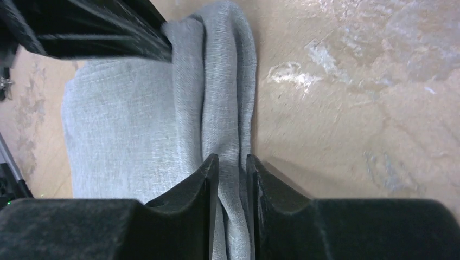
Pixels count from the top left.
Depth of the cloth at (155, 114) from the viewer? (Unit: mm) 200
Please say if the cloth at (155, 114) is on the left or right of the tool. left
